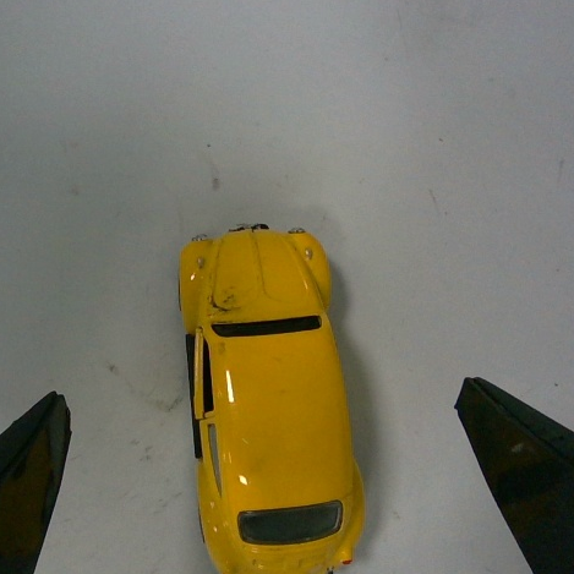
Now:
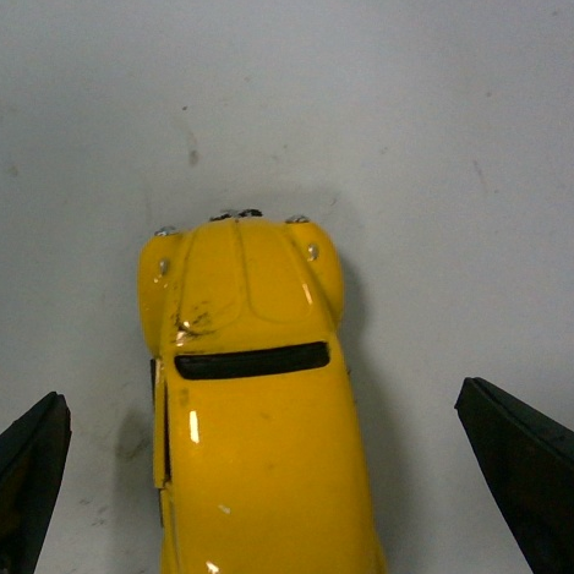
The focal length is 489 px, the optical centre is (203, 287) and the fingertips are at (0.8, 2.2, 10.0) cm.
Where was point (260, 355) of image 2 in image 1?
[272, 324]
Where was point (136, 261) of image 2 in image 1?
[175, 260]
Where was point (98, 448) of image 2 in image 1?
[145, 402]
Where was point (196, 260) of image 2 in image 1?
[224, 258]
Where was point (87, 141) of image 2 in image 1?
[132, 169]
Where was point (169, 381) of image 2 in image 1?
[209, 339]
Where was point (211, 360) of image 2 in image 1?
[237, 327]
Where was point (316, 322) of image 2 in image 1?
[311, 302]
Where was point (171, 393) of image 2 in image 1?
[212, 346]
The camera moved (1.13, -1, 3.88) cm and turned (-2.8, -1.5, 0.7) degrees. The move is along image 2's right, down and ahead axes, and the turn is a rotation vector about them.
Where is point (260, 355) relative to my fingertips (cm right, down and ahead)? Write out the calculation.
Match in image 1: (272, 324)
Lens distortion: small
Without the rotation = (272, 324) rotated by (2.8, 1.5, -0.7) degrees = (285, 299)
Shift in y = 299 − 355 = -56 px
Pixels from centre = 299 − 287 = 12 px
Depth = (focal length × move down − pixels from centre × move ahead) ÷ shift = (489 × (-1) − 12 × 3.88) ÷ (-56) = (-489 − 46.56) ÷ (-56) = -535.56 ÷ (-56) = 9.6 cm
Right of the camera = (x − centre x) × depth ÷ focal length = (260 − 203) × 9.6 ÷ 489 = 1.1 cm
Down from the camera = (y − centre y) × depth ÷ focal length = (355 − 287) × 9.6 ÷ 489 = 1.3 cm
From the fingertips = (right, down, depth) − fingertips = (1.1, 1.3, 9.6) − (0.8, 2.2, 10.0) = (0.3, -0.9, -0.4) cm
If I closed now, would that point be between the fingertips? maybe
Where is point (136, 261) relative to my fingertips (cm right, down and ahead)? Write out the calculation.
Match in image 1: (175, 260)
Lens distortion: small
Without the rotation = (175, 260) rotated by (2.8, 1.5, -0.7) degrees = (187, 236)
Shift in x = 187 − 136 = 51 px
Pixels from centre = 187 − 203 = -16 px
Depth = (focal length × move right − pixels from centre × move ahead) ÷ shift = (489 × 1.13 − (-16) × 3.88) ÷ 51 = (552.57 − (-62.08)) ÷ 51 = 614.65 ÷ 51 = 12.1 cm
Right of the camera = (x − centre x) × depth ÷ focal length = (136 − 203) × 12.1 ÷ 489 = -1.7 cm
Down from the camera = (y − centre y) × depth ÷ focal length = (261 − 287) × 12.1 ÷ 489 = -0.6 cm
From the fingertips = (right, down, depth) − fingertips = (-1.7, -0.6, 12.1) − (0.8, 2.2, 10.0) = (-2.5, -2.8, 2.1) cm
If I closed now, would that point be between the fingertips? no
